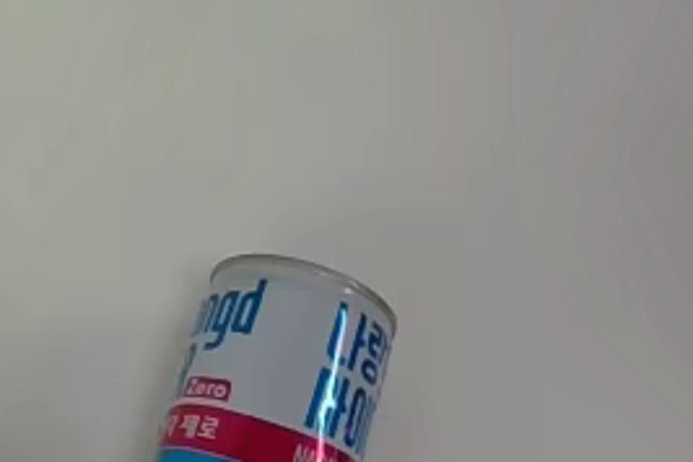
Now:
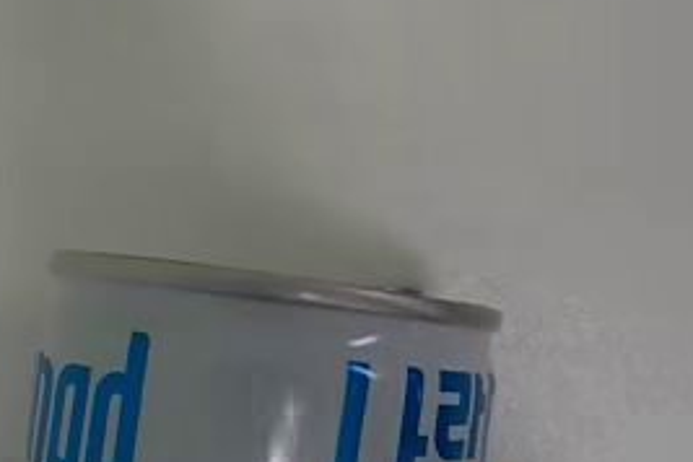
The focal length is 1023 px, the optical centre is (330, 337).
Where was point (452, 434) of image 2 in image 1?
[374, 347]
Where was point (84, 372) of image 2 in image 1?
[236, 293]
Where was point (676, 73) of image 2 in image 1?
[480, 269]
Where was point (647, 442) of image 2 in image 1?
[455, 421]
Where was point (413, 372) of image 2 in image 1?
[363, 315]
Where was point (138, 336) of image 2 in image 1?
[263, 280]
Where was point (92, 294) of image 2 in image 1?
[244, 268]
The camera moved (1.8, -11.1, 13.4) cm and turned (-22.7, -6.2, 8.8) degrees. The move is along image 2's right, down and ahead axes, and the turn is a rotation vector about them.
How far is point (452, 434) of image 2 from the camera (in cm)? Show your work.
Same point in image 1: (374, 347)
Lens distortion: small
With the camera's turn undone = (374, 347) rotated by (22.7, 6.2, -8.8) degrees = (463, -97)
Shift in y = -97 - 434 = -531 px
Pixels from centre = -97 - 337 = -434 px
Depth = (focal length × move down - pixels from centre × move ahead) / shift = (1023 × (-11.1) - (-434) × 13.4) / (-531) = (-11355.3 - (-5815.6)) / (-531) = -5539.7 / (-531) = 10.4 cm
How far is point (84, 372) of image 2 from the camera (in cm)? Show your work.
Same point in image 1: (236, 293)
Lens distortion: small
With the camera's turn undone = (236, 293) rotated by (22.7, 6.2, -8.8) degrees = (305, -133)
Shift in y = -133 - 372 = -505 px
Pixels from centre = -133 - 337 = -470 px
Depth = (focal length × move down - pixels from centre × move ahead) / shift = (1023 × (-11.1) - (-470) × 13.4) / (-505) = (-11355.3 - (-6298)) / (-505) = -5057.3 / (-505) = 10.0 cm
